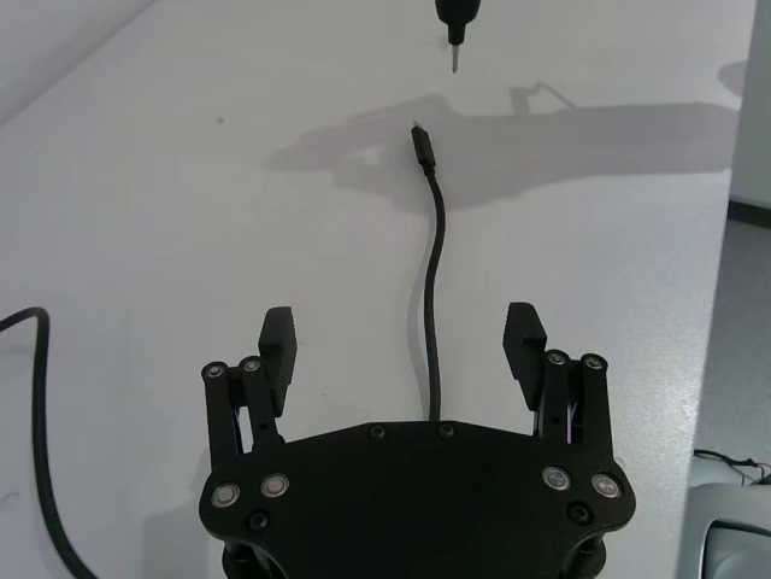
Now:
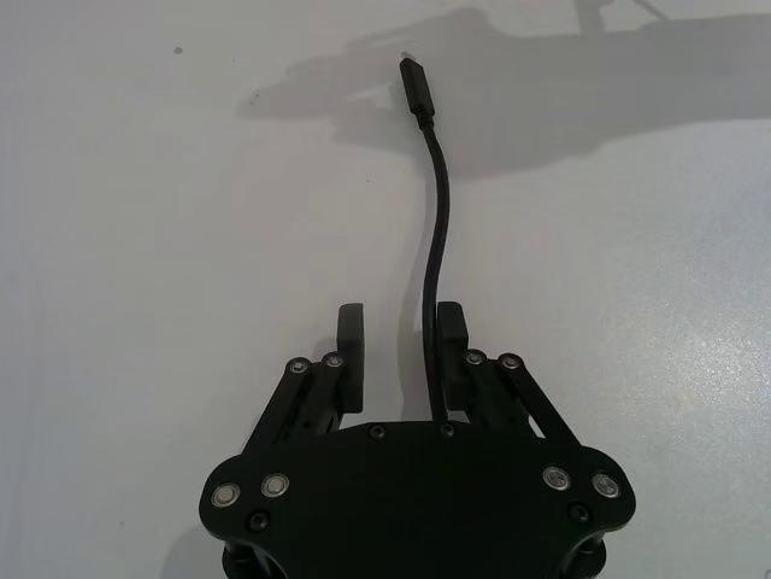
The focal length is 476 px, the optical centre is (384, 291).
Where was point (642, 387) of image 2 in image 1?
hidden
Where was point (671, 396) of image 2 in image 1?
hidden
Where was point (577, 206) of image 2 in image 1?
[505, 236]
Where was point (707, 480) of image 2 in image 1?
hidden
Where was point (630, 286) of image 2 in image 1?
[539, 290]
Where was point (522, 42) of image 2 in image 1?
[471, 120]
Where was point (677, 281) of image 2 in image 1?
[572, 287]
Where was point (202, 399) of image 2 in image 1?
hidden
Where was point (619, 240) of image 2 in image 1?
[533, 259]
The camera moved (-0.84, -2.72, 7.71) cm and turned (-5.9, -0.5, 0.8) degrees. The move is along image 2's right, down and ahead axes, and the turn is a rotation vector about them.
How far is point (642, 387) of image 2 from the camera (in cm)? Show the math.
Same point in image 1: hidden, so can't triangulate
Depth by eye ≈ 17.3 cm
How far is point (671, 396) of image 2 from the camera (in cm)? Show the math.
Same point in image 1: hidden, so can't triangulate
Depth by eye ≈ 17.1 cm
